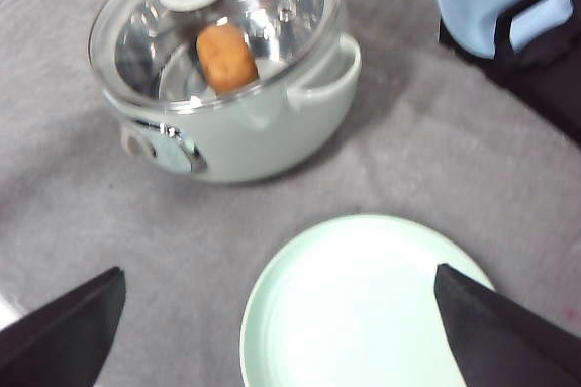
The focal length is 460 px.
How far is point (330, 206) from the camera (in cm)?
43.7
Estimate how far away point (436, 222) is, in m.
0.404
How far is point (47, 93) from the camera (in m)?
0.626
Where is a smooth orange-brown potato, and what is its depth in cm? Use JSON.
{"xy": [227, 63], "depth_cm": 43.9}
